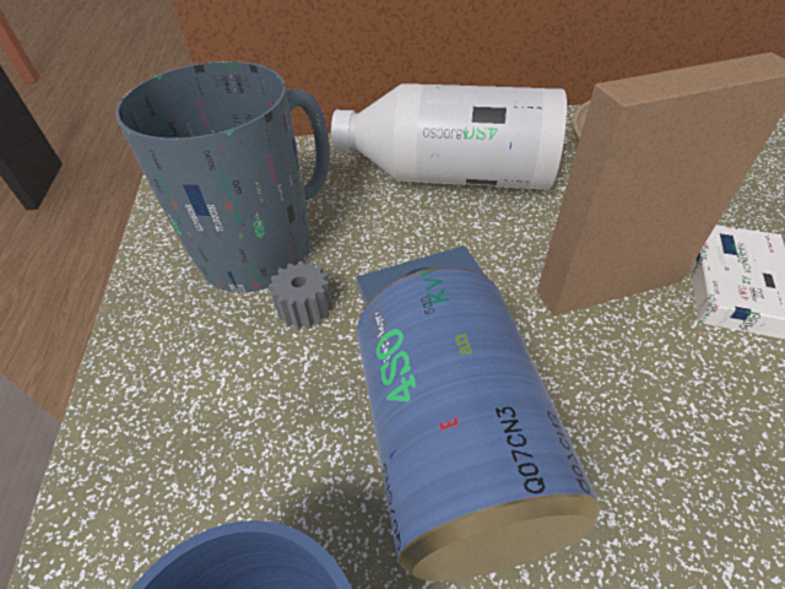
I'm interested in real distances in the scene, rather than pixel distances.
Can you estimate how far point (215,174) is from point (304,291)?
approximately 8 cm
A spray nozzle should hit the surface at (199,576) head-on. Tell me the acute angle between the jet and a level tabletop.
approximately 2°
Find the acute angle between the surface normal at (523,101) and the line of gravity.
approximately 14°
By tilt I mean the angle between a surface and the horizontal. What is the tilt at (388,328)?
approximately 41°
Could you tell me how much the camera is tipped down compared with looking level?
approximately 48°
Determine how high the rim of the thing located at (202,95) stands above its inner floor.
approximately 11 cm
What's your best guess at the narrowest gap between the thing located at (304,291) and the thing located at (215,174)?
approximately 1 cm
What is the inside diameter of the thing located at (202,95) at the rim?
approximately 8 cm
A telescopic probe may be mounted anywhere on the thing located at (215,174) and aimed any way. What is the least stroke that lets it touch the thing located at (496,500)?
approximately 9 cm
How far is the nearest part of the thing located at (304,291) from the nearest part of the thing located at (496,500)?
approximately 4 cm
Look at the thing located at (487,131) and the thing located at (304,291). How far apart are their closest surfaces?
approximately 10 cm
